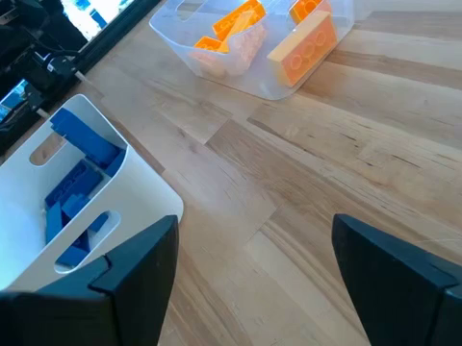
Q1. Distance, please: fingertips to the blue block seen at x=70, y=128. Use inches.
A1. 10.8 inches

